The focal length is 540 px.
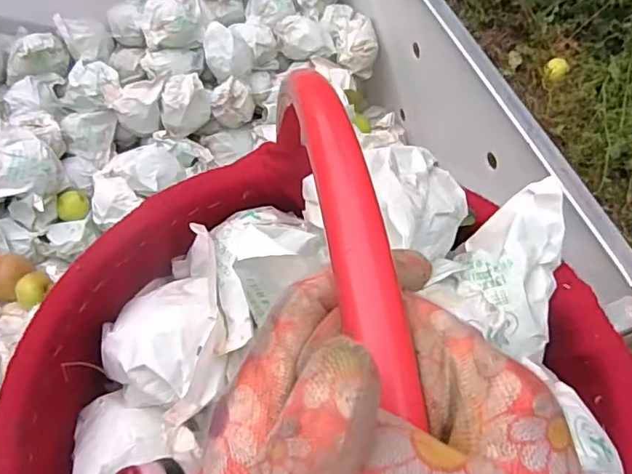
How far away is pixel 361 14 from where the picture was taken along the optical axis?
3.774ft

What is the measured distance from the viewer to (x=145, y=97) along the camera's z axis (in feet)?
3.169

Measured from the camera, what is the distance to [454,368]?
145mm

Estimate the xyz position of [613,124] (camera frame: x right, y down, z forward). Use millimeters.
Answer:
(862, -325, 1594)

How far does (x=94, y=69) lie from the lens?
0.968 m

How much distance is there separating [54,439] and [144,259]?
135 mm

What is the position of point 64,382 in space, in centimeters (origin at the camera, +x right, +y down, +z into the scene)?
(-17.2, 10.0, 35.8)

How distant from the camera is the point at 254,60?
1.085 meters

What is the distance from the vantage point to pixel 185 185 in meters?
0.394

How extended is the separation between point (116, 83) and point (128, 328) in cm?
75.2

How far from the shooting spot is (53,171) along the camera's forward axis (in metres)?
0.886

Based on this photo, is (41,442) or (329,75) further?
(329,75)

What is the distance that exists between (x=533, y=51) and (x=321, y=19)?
1072 mm

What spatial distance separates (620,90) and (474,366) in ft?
6.025

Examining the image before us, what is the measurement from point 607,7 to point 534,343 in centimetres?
198.0

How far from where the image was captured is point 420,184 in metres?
0.327

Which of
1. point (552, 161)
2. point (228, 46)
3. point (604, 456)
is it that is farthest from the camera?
point (228, 46)

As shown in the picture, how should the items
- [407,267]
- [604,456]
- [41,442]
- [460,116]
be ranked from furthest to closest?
1. [460,116]
2. [41,442]
3. [604,456]
4. [407,267]

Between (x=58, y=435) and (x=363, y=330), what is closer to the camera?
(x=363, y=330)

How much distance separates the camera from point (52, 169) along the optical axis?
88.3cm

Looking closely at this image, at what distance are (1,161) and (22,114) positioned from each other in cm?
13.2

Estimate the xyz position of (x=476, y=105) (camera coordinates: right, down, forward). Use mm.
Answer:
(241, -197, 822)
